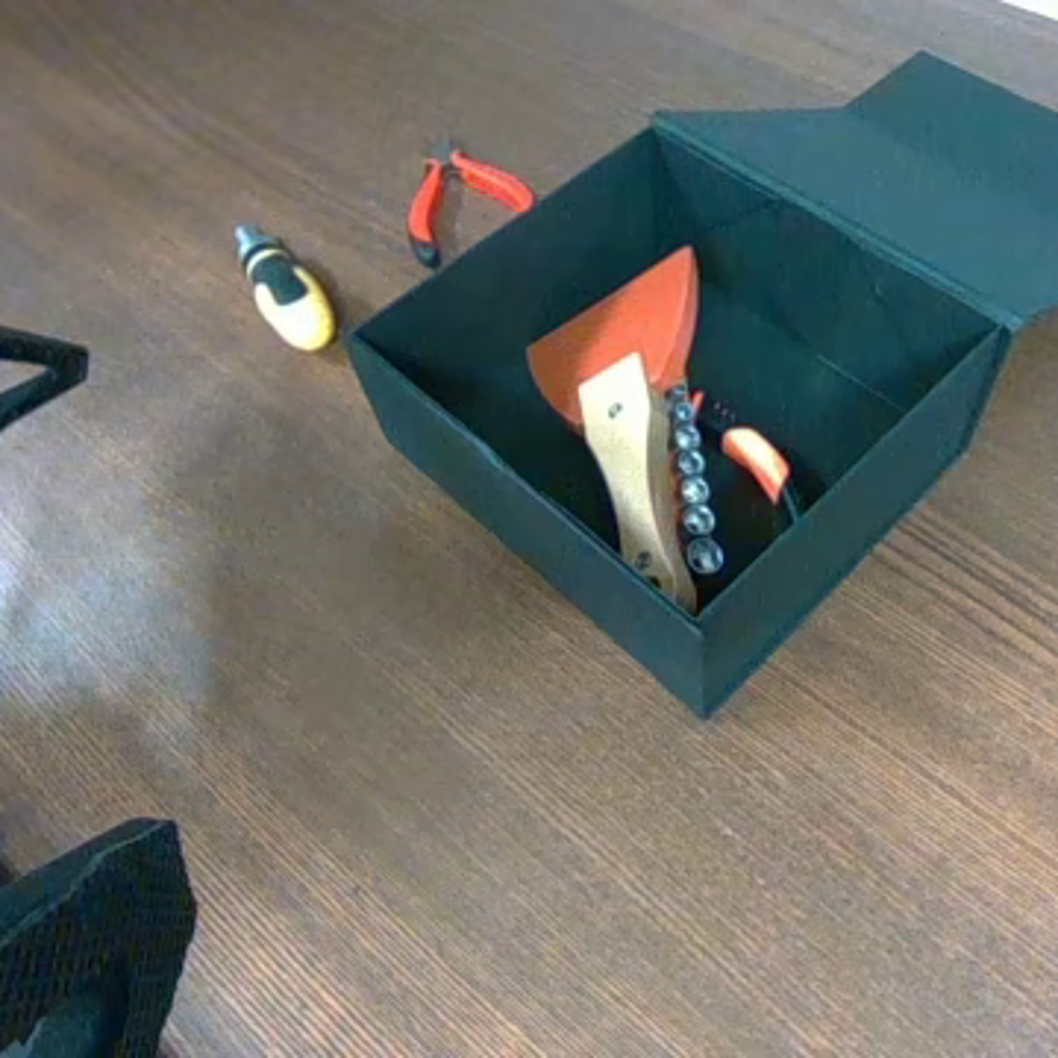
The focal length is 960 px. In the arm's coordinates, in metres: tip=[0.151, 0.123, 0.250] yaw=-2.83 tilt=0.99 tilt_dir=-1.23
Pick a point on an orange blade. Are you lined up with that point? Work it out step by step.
Orange blade: pixel (639, 321)
Going straight down, the gripper lands at: (678, 1050)
Offset right in the picture ≈ -0.016 m
Offset up in the picture ≈ 0.291 m
Picture right, in the arm's axes = (cos(yaw), sin(yaw)) = (cos(-2.83), sin(-2.83)) = (-0.952, -0.307)
Picture up, in the arm's axes = (-sin(yaw), cos(yaw)) = (0.307, -0.952)
Move = offset right × picture right + offset up × picture up = -0.016 × (-0.952, -0.307) + 0.291 × (0.307, -0.952) = (0.105, -0.272) m
Target = tip + move = (0.151, 0.123) + (0.105, -0.272) = (0.256, -0.149) m
Length of the move = √(0.105² + (-0.272)²) = 0.292 m
Lined up (within 0.02 m)? 0.292 ≥ 0.02, so no
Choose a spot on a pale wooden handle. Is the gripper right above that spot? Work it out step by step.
Pale wooden handle: pixel (627, 424)
Going straight down, the gripper lands at: (678, 1050)
Offset right in the picture ≈ -0.020 m
Offset up in the picture ≈ 0.233 m
Picture right, in the arm's axes = (cos(yaw), sin(yaw)) = (cos(-2.83), sin(-2.83)) = (-0.952, -0.307)
Picture up, in the arm's axes = (-sin(yaw), cos(yaw)) = (0.307, -0.952)
Move = offset right × picture right + offset up × picture up = -0.020 × (-0.952, -0.307) + 0.233 × (0.307, -0.952) = (0.091, -0.216) m
Target = tip + move = (0.151, 0.123) + (0.091, -0.216) = (0.242, -0.093) m
Length of the move = √(0.091² + (-0.216)²) = 0.234 m
Lined up (within 0.02 m)? 0.234 ≥ 0.02, so no
